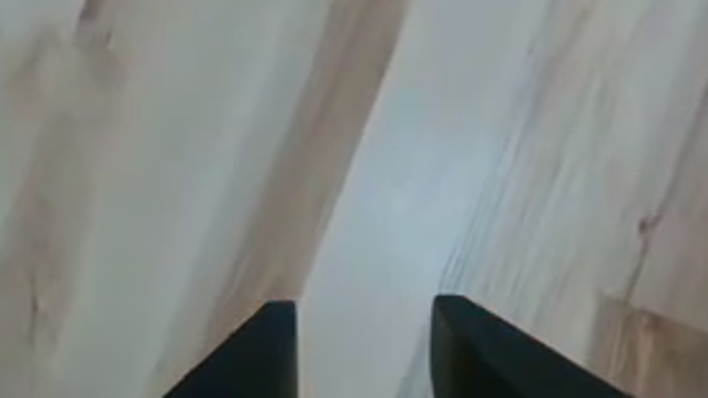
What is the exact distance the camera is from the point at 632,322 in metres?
0.262

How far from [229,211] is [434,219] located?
7.6 cm

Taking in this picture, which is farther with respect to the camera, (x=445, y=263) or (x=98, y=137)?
(x=98, y=137)

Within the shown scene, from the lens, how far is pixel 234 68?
0.308m

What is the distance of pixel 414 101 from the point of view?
0.288 m

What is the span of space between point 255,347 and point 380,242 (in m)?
0.200

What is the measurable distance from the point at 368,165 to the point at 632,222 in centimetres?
8.7

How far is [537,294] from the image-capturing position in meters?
0.271

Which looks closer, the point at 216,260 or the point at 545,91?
the point at 545,91

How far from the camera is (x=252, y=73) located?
12.05 inches

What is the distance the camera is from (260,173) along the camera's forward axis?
302mm

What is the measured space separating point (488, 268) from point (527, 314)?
0.74 inches

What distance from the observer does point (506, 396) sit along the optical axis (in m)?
0.079

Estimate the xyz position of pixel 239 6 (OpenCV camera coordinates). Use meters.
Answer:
(-0.044, -0.073, 0.310)

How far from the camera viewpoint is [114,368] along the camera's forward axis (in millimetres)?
312

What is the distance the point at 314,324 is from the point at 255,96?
86 millimetres

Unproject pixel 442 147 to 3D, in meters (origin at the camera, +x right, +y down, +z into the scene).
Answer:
(0.029, -0.017, 0.284)

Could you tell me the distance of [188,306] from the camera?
30.5 centimetres

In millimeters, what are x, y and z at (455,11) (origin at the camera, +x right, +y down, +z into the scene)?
(34, -64, 287)

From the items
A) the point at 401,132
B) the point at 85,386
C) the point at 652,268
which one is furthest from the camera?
the point at 85,386

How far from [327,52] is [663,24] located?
111mm

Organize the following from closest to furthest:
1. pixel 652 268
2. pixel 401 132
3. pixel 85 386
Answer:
pixel 652 268 < pixel 401 132 < pixel 85 386

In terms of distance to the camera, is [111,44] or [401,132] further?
[111,44]
